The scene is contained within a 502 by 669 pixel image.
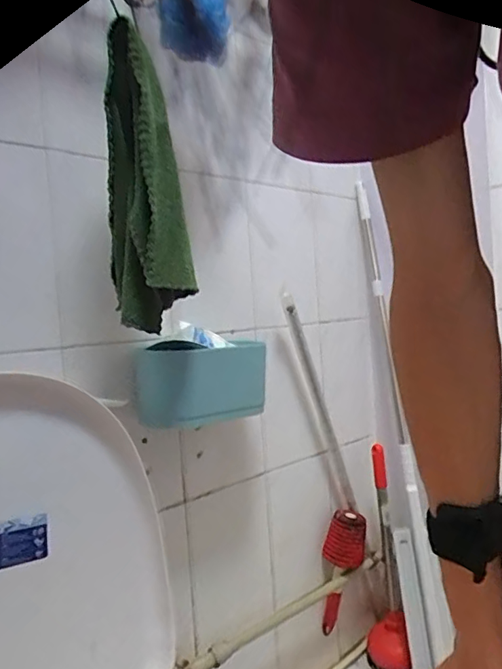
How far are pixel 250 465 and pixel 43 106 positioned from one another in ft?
2.468

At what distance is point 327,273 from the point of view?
1238mm

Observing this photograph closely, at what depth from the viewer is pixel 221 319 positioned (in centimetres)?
100.5

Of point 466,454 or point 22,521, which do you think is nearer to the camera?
point 466,454

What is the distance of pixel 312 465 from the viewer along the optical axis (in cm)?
118.7

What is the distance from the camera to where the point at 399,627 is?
1.207 metres

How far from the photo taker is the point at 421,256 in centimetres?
31.2

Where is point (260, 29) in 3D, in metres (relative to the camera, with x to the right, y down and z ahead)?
(0.021, -0.666, 1.114)

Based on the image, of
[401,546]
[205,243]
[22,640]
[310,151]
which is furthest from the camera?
[401,546]

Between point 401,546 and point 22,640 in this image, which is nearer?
point 22,640

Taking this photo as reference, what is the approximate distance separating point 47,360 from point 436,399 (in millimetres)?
621

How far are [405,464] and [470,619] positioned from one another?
87.1 cm

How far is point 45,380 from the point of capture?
60.4cm

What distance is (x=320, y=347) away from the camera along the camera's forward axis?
122.4 cm

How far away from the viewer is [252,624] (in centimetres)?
103.0

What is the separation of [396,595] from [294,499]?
369 millimetres

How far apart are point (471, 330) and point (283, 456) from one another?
2.769 ft

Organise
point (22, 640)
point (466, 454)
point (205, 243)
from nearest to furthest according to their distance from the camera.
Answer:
1. point (466, 454)
2. point (22, 640)
3. point (205, 243)

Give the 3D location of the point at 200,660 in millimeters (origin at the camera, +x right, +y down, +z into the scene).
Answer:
(-89, 573, 897)

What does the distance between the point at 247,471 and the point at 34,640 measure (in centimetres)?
54.0

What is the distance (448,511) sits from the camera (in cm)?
34.0

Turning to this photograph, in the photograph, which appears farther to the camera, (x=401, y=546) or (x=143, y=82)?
(x=401, y=546)

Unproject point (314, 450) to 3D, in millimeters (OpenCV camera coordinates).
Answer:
(148, 270, 1193)
